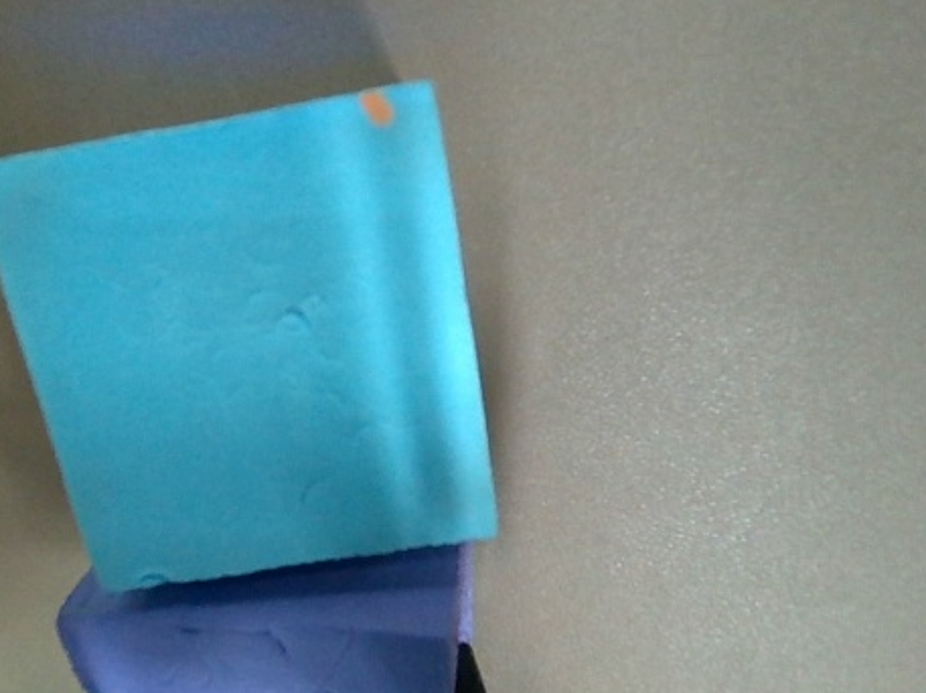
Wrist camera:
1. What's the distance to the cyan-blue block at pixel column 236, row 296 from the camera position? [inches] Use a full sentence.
From the viewpoint of this photo, the cyan-blue block at pixel column 236, row 296 is 3.9 in away.
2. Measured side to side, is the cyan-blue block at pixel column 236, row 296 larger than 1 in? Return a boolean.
True
